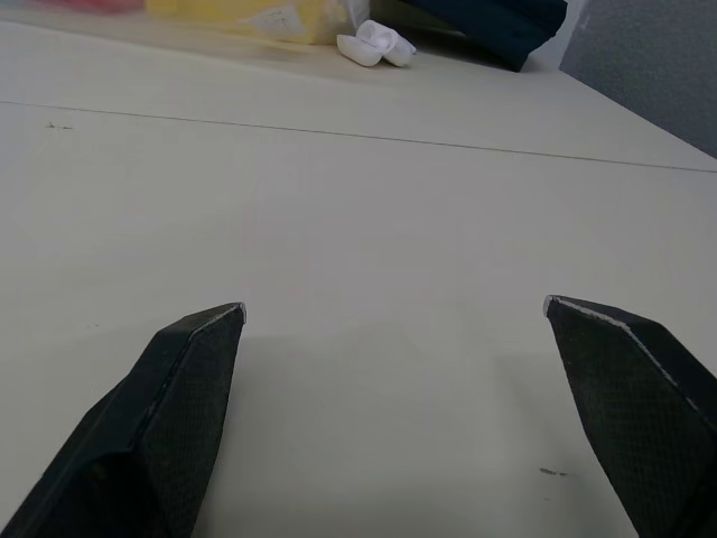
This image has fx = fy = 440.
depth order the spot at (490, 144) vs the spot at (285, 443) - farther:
The spot at (490, 144).
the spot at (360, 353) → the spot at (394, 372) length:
1.1 centimetres.
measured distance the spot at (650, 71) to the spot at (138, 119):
54.5 centimetres.
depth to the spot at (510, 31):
41.9 centimetres.
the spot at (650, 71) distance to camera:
49.4 centimetres.
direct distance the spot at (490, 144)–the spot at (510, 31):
22.8 centimetres.
